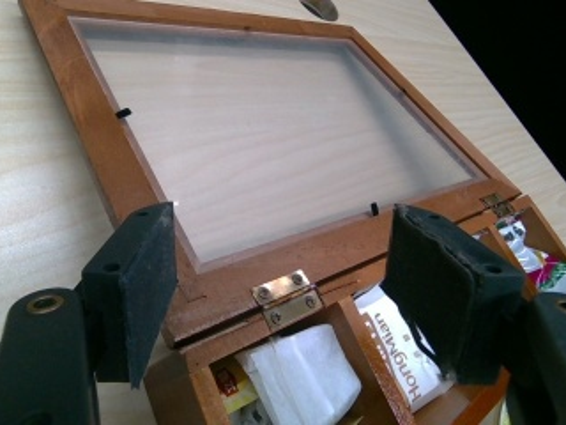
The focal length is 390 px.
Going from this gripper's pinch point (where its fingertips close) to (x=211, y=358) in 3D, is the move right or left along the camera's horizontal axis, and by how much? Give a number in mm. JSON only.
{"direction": "left", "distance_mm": 21}

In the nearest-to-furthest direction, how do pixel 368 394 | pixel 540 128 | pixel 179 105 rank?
pixel 368 394
pixel 179 105
pixel 540 128

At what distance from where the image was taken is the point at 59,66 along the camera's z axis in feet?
0.522

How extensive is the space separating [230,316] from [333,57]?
277mm

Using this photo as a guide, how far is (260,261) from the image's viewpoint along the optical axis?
0.140m

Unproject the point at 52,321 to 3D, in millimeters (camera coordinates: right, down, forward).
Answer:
(-37, 17, 58)

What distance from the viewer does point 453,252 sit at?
0.077m

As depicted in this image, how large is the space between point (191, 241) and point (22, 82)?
11.1 cm

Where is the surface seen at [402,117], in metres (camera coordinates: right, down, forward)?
(0.104, -0.083, 0.346)

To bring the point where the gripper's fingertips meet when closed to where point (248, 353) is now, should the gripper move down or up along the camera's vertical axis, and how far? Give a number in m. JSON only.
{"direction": "down", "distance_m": 0.038}

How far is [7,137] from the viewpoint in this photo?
0.157m

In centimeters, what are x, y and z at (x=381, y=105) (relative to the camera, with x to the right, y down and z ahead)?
(8.3, -9.2, 33.7)

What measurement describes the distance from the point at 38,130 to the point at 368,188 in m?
0.202

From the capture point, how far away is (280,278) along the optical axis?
0.456ft

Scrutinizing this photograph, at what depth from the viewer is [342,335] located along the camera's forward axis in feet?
0.473

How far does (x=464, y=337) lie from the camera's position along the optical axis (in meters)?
0.073

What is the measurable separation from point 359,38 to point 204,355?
312mm

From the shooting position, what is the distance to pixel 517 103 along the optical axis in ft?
2.036

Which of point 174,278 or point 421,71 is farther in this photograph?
point 421,71

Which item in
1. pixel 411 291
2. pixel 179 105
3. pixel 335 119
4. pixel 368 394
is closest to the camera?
pixel 411 291

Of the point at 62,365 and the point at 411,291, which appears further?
the point at 411,291

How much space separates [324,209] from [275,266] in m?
0.104

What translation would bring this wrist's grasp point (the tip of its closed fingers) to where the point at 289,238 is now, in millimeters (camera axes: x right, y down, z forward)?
(2, 3, 47)

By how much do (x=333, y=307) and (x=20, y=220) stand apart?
5.03 inches

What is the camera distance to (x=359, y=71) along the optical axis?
347mm

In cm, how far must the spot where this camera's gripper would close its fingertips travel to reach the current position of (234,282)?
2.8
